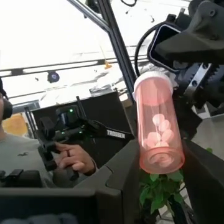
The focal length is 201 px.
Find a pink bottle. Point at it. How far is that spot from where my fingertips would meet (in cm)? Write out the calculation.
Where the fingertips would meet: at (159, 147), depth ≈ 10.9 cm
Pink bottle: at (156, 130), depth ≈ 10.2 cm
Forward = object depth - fingertip depth = 10.2 - 10.9 = -0.7 cm
Right of the fingertips ≈ -0.2 cm
Down from the fingertips ≈ -1.0 cm
Total distance = √(forward² + right² + down²) = √((-0.7)² + (-0.2)² + (-1.0)²) = 1.2 cm
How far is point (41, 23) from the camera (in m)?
2.82
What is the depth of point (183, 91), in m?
0.22
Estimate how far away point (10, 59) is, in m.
2.65
